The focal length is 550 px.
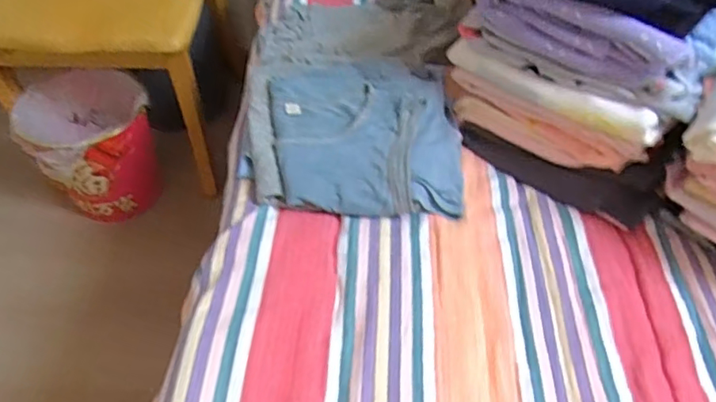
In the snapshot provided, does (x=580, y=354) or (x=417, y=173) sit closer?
(x=580, y=354)

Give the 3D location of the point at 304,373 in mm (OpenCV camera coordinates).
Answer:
(-51, 164, 518)

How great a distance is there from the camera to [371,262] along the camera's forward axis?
1.981 feet

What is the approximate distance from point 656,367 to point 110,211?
3.343 ft

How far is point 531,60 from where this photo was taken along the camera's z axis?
64.1cm

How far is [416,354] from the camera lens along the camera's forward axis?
1.768ft

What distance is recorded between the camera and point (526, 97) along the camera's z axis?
67.0 cm

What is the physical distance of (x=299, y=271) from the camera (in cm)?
59.0

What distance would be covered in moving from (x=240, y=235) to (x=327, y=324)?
0.14 metres

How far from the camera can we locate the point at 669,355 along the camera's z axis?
55.2cm

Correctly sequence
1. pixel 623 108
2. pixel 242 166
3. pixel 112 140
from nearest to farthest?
pixel 623 108, pixel 242 166, pixel 112 140

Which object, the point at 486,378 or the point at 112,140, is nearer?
the point at 486,378

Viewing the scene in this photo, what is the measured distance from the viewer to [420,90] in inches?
28.37

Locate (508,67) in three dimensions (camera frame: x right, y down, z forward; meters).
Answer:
(0.183, -0.163, 0.667)

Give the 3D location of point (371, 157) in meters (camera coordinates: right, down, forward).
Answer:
(0.017, -0.052, 0.659)

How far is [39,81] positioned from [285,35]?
0.54 m

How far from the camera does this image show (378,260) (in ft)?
1.99

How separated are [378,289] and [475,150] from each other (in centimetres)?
26.6

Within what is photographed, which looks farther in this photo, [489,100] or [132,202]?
[132,202]

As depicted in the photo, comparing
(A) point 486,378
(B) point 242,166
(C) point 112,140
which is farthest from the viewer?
(C) point 112,140

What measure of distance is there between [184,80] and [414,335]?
0.69 meters

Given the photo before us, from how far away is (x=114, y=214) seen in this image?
115.6 centimetres

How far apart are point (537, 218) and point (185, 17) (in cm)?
69.3
